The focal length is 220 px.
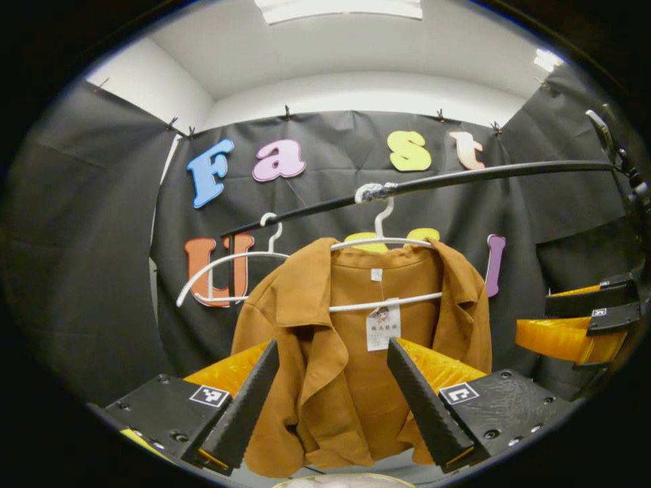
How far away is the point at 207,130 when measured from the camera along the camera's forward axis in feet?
2.88

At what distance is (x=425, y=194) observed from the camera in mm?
707

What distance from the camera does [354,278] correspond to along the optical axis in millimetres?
274

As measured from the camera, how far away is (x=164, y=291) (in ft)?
2.27

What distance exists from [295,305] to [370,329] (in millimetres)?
110

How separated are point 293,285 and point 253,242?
0.54 meters

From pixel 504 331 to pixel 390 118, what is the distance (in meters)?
1.14

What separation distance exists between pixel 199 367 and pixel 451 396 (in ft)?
3.19

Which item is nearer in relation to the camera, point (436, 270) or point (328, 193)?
point (436, 270)

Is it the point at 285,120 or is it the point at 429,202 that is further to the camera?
the point at 285,120

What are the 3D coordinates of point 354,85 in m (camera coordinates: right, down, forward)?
(0.224, -1.550, 1.364)

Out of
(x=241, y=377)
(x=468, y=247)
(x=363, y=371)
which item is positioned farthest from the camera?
(x=468, y=247)

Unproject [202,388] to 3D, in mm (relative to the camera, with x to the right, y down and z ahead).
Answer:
(-58, 75, 66)

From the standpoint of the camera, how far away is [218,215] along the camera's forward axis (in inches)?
30.08

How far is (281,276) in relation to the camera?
0.804 ft

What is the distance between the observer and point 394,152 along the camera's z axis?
0.76m

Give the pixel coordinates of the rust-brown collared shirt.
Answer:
[363,352]

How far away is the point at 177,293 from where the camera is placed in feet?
2.27
